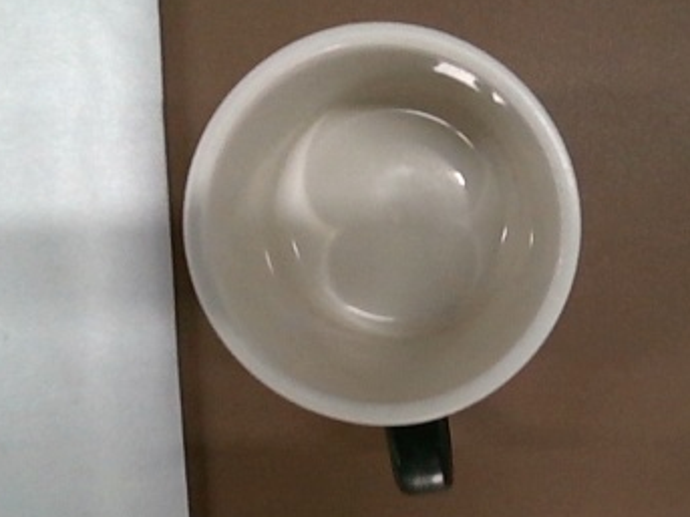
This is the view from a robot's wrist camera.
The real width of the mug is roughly 9.9 cm.
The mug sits 26.9 cm from the camera.
